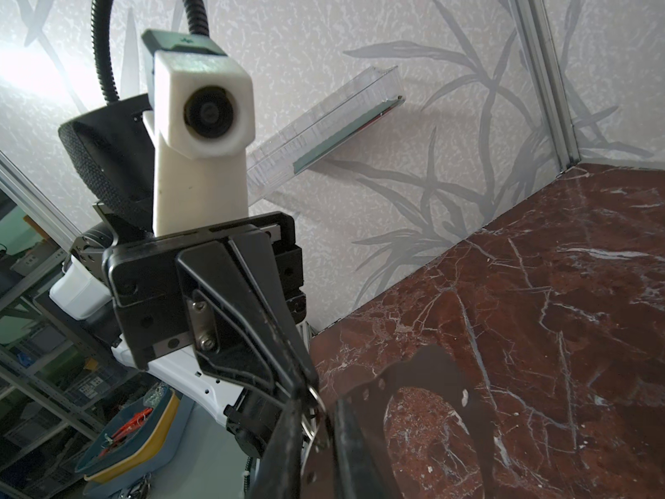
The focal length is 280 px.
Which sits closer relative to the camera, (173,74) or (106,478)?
(173,74)

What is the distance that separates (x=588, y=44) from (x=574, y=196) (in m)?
0.25

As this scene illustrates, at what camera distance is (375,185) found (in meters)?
0.67

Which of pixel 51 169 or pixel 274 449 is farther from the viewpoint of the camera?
pixel 51 169

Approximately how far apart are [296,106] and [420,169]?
0.31 metres

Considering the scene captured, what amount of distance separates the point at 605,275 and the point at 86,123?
0.60 meters

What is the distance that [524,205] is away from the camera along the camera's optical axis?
635 millimetres

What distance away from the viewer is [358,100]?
1.744 feet

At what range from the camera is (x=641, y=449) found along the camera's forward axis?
0.28m

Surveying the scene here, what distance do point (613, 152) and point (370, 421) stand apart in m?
0.69

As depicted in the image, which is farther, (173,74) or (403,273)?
(403,273)

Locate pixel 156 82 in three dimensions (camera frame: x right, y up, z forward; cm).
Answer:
(-6.6, 5.8, 10.1)

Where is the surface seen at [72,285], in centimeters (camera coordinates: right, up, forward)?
(-26.3, -3.4, 26.6)

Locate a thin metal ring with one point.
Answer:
(316,412)

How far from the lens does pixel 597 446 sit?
0.29 m

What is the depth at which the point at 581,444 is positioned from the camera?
30.0 centimetres

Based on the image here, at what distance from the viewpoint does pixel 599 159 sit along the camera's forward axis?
0.64 meters

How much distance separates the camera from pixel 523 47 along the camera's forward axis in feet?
2.02
